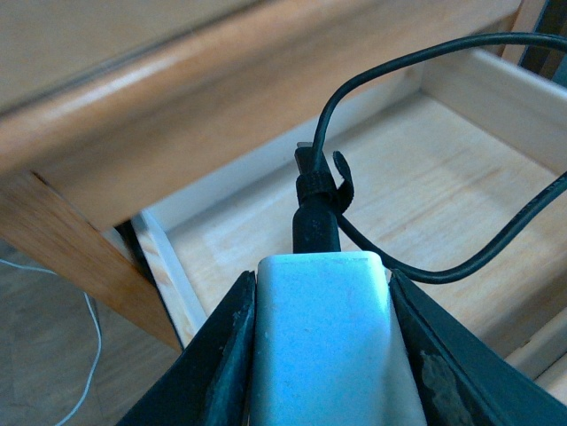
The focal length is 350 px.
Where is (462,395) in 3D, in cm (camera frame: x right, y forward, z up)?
(3.2, 6.1, -3.1)

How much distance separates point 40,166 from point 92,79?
5.0 cm

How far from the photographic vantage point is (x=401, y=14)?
24.0 centimetres

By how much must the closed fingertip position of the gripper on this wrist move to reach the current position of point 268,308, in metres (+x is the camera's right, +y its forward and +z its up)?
(-0.012, -0.017, 0.000)

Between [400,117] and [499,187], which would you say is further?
[400,117]

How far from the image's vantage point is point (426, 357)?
7.2 centimetres

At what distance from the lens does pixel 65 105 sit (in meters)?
0.165

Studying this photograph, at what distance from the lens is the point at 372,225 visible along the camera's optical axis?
1.061ft

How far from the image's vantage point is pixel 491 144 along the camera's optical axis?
355 mm

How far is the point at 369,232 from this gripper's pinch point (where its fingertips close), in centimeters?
22.8

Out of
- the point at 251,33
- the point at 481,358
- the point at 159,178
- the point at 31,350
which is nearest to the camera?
the point at 481,358

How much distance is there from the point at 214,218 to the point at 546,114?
309 millimetres

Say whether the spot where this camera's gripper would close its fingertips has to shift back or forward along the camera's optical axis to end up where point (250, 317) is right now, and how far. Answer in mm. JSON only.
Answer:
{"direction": "back", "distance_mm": 18}

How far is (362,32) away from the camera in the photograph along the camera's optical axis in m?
0.231

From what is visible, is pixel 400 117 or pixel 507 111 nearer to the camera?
pixel 507 111

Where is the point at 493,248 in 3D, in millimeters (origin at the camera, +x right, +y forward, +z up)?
(83, 138, -12)

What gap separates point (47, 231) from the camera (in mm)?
201

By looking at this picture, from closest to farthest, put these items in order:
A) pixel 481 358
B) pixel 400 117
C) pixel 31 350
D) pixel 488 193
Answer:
pixel 481 358 → pixel 488 193 → pixel 400 117 → pixel 31 350

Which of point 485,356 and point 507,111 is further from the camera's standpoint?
point 507,111

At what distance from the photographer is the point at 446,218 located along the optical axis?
316 mm

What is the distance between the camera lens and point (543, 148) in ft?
1.050

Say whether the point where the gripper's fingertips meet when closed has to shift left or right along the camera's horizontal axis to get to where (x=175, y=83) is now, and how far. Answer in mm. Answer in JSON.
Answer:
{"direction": "left", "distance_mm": 63}

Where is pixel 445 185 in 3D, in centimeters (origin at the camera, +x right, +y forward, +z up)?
(15.5, 33.7, 3.1)

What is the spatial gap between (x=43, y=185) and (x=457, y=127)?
1.224 ft

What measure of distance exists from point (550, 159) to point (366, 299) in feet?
1.091

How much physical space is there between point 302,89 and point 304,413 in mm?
210

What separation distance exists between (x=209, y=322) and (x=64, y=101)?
14.6 cm
